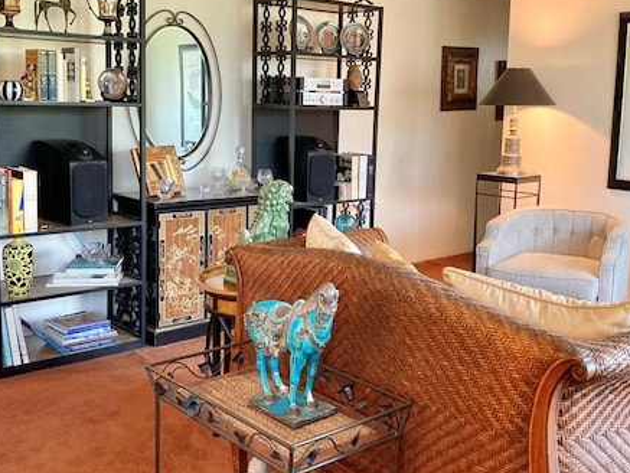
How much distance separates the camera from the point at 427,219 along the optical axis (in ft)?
20.2

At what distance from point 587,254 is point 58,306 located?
3.02 m

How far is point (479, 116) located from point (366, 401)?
4.85 metres

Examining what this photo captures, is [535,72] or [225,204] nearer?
[225,204]

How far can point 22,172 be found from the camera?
11.5 feet

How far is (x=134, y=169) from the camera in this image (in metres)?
4.22

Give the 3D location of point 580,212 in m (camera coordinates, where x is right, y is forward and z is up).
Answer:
(1.57, 4.37, 0.14)

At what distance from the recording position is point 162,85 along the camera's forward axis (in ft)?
14.1

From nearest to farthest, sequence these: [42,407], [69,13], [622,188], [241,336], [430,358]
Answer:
[430,358] < [241,336] < [42,407] < [69,13] < [622,188]

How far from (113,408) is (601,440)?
7.22 ft

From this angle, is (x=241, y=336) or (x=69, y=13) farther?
(x=69, y=13)

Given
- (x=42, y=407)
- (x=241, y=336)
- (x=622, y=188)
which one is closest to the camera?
(x=241, y=336)

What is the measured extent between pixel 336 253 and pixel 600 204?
324 centimetres

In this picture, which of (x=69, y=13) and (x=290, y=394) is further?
(x=69, y=13)

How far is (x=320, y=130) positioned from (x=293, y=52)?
86 cm

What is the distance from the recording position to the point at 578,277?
12.6ft

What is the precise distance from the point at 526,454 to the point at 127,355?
2706 mm

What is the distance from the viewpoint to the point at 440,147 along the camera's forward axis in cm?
615

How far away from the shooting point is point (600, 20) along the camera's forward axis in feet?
15.5

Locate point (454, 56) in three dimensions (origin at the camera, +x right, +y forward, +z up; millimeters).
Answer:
(1164, 6086, 1494)

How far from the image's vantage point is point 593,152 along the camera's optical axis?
4.86 metres

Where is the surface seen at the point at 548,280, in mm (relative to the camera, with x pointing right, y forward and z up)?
(1236, 3917, -231)

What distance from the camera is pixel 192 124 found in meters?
4.48
